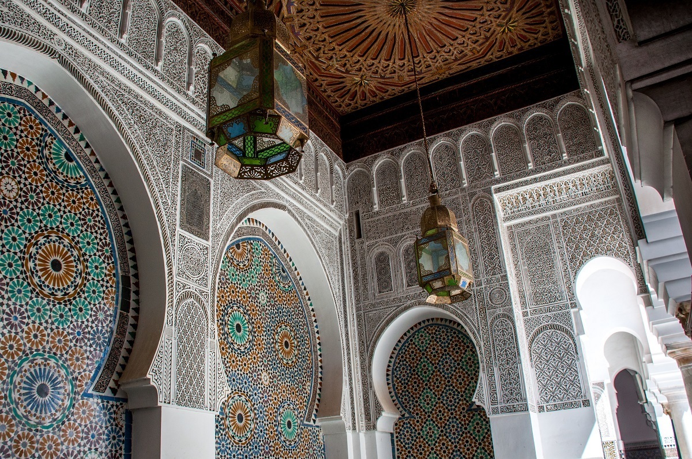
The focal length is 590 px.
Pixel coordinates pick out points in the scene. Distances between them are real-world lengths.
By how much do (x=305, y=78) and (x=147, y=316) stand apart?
4.91ft

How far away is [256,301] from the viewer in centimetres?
420

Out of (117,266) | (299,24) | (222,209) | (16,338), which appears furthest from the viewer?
(299,24)

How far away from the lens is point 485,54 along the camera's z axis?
4977 mm

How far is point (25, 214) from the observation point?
8.72 feet

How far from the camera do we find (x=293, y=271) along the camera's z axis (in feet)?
15.7

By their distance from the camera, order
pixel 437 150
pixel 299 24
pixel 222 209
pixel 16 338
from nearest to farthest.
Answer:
1. pixel 16 338
2. pixel 222 209
3. pixel 299 24
4. pixel 437 150

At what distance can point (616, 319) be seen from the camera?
6.11 meters

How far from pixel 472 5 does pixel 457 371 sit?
2.88 meters

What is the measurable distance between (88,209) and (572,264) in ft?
11.5

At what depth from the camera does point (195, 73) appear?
146 inches

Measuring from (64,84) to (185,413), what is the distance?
1.72 metres

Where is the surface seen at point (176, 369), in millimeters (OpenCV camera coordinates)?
(-854, 703, 2967)

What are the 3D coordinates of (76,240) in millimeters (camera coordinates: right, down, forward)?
(-1307, 52, 2865)

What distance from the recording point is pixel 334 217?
204 inches

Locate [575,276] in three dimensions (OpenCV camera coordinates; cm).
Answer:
(178, 36, 457)

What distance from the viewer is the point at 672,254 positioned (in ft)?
10.1

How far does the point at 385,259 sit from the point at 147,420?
2794 millimetres

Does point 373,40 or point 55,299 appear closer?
point 55,299

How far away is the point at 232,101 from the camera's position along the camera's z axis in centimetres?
217

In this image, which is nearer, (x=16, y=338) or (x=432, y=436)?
(x=16, y=338)

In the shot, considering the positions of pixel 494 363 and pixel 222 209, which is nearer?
pixel 222 209

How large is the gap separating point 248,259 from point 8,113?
190 centimetres
